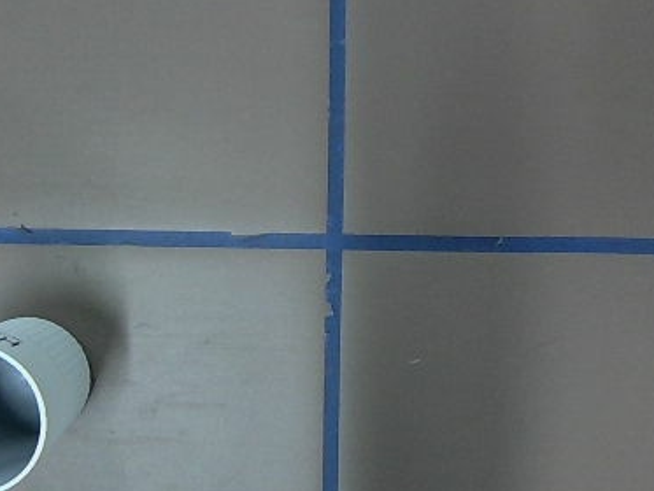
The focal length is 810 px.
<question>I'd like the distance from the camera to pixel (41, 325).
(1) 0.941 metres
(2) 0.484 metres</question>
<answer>(2) 0.484 metres</answer>
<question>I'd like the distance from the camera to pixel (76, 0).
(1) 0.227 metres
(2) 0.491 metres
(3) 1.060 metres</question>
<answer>(2) 0.491 metres</answer>
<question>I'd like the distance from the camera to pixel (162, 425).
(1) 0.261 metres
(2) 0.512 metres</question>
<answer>(2) 0.512 metres</answer>
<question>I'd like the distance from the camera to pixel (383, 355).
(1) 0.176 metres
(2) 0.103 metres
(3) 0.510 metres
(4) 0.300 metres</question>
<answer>(3) 0.510 metres</answer>
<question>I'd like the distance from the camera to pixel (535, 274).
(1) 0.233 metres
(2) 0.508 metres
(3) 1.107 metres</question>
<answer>(2) 0.508 metres</answer>
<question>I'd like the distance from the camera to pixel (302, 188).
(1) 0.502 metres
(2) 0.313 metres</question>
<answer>(1) 0.502 metres</answer>
